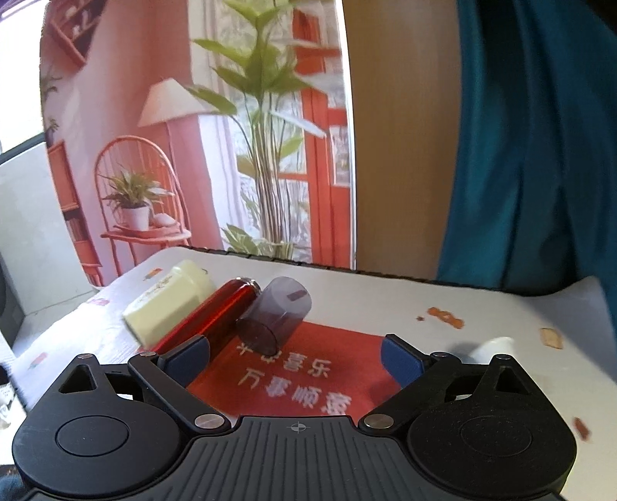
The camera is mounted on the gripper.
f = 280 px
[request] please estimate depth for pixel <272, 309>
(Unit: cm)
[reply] It's roughly 35.9 centimetres from the lens.
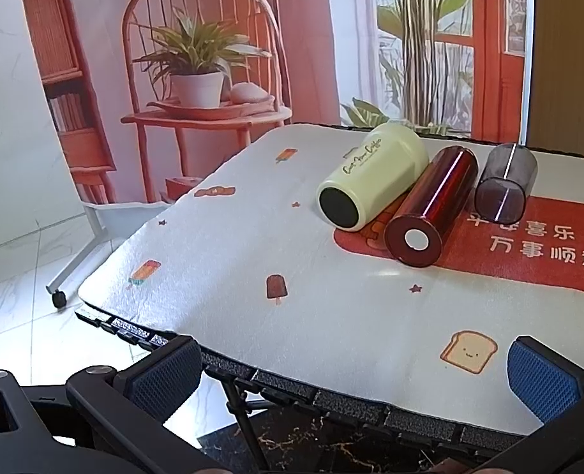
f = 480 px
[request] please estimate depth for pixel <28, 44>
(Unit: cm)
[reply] It's roughly 136.7 centimetres from the lens.
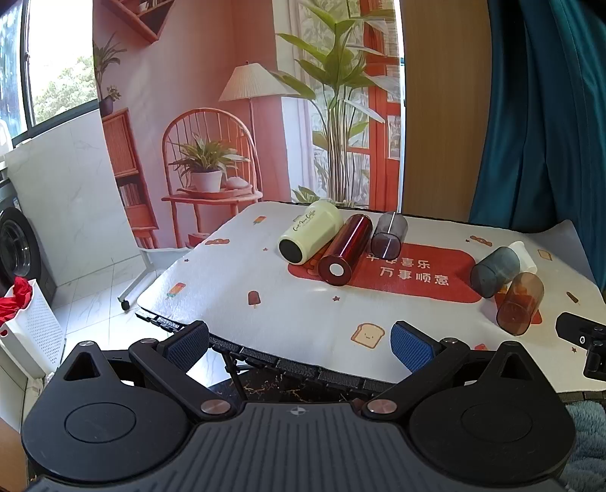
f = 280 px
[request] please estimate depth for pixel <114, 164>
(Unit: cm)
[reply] It's roughly 102.9 centimetres from the lens.
